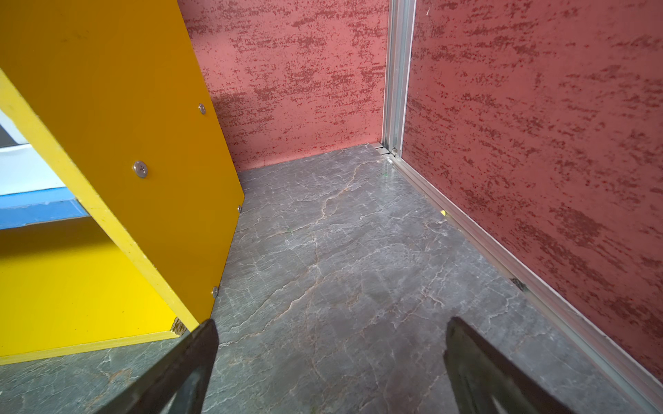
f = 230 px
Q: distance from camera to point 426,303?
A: about 0.214 m
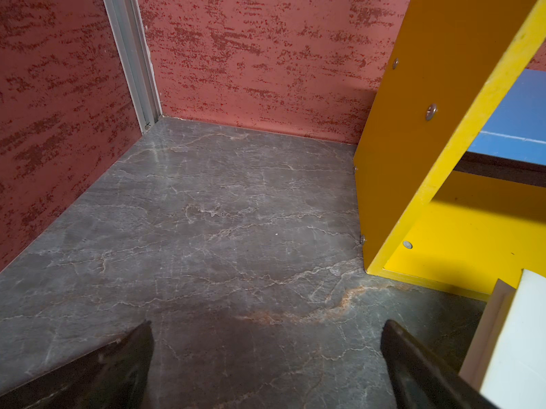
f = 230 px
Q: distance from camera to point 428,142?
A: about 0.159 m
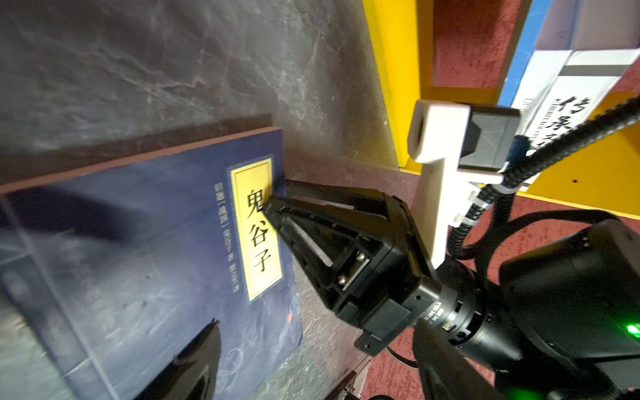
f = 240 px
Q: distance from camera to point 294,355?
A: about 0.281 m
